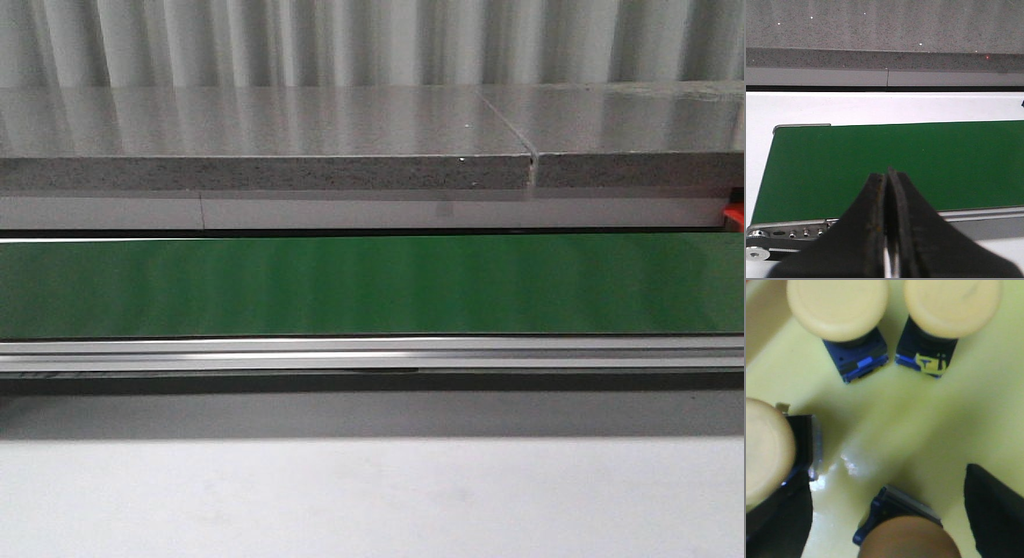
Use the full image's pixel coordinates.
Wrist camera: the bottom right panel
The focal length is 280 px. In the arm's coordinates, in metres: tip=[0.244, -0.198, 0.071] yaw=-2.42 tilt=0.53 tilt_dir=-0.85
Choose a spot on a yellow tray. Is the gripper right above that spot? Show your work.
Yellow tray: pixel (1002, 395)
Spot straight below the gripper: (891, 481)
Offset right in the picture: about 0.072 m
Offset up in the picture: about 0.053 m
Picture right, in the arm's axes = (cos(yaw), sin(yaw)) = (cos(-2.42), sin(-2.42)) = (-0.751, -0.661)
Picture up, in the arm's axes = (-sin(yaw), cos(yaw)) = (0.661, -0.751)
Move = offset right * picture right + offset up * picture up = 0.072 * (-0.751, -0.661) + 0.053 * (0.661, -0.751) = (-0.019, -0.087) m
Target = tip + move = (0.244, -0.198) + (-0.019, -0.087) = (0.225, -0.285) m
Distance to move = sqrt((-0.019)^2 + (-0.087)^2) = 0.089 m
Lined up (within 0.02 m)? 0.089 >= 0.02, so no
